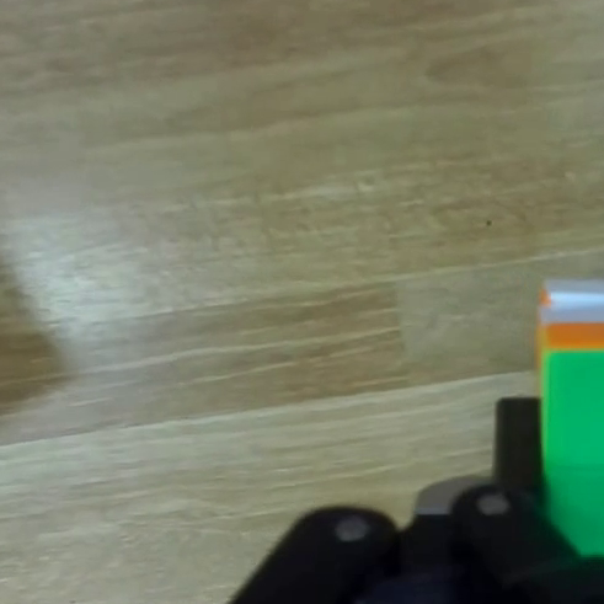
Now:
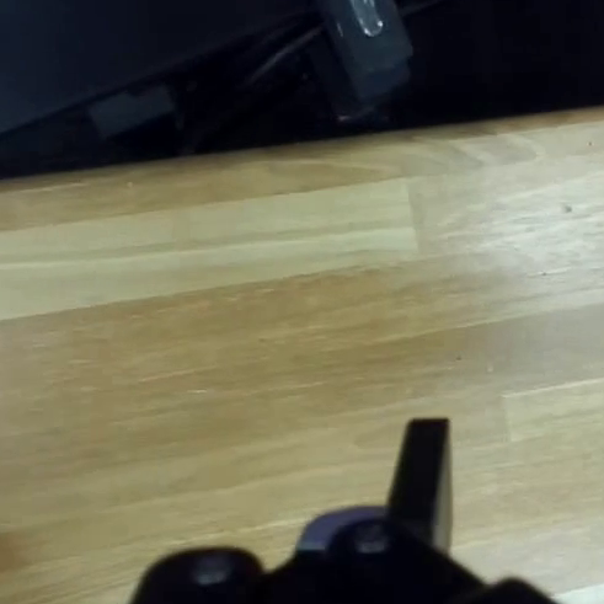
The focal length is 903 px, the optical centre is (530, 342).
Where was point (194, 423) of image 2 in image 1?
[200, 25]
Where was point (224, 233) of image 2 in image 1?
out of view
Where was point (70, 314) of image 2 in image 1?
out of view
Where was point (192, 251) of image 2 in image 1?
out of view
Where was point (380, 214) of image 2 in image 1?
out of view
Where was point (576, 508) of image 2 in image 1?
out of view
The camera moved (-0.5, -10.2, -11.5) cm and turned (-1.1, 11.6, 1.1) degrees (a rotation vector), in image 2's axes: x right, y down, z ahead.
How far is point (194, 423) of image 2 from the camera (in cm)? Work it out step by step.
Same point in image 1: (200, 25)
Lens distortion: small
Without the rotation = (200, 25) rotated by (1.1, -11.6, -1.1) degrees = (-38, -20)
Parallax in y = -20 - 423 = -443 px
Pixels from centre = -20 - 342 = -362 px
Depth = (focal length * move down - pixels from centre * move ahead) / parallax = (903 * (-10.2) - (-362) * (-11.5)) / (-443) = (-9210.6 - 4163) / (-443) = -13373.6 / (-443) = 30.2 cm
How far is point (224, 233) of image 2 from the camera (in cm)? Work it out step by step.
Same point in image 1: out of view, so can't triangulate
Depth: about 29.1 cm
